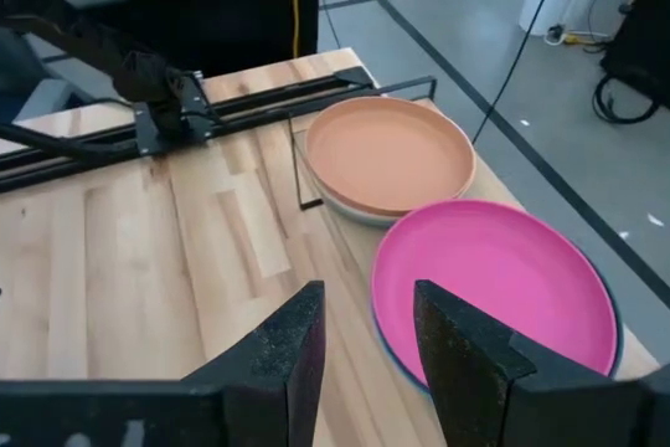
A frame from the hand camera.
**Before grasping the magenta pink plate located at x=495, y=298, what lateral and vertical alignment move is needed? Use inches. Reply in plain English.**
Centering the claw on the magenta pink plate located at x=495, y=298 means moving it 4.9 inches right and 4.9 inches down.

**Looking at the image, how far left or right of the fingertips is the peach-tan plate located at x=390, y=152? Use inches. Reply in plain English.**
Measured left/right from the fingertips, the peach-tan plate located at x=390, y=152 sits 2.0 inches right.

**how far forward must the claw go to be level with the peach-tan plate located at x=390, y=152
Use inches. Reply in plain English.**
Moving straight along its axis, the tool tip reaches the level of the peach-tan plate located at x=390, y=152 after 15.3 inches.

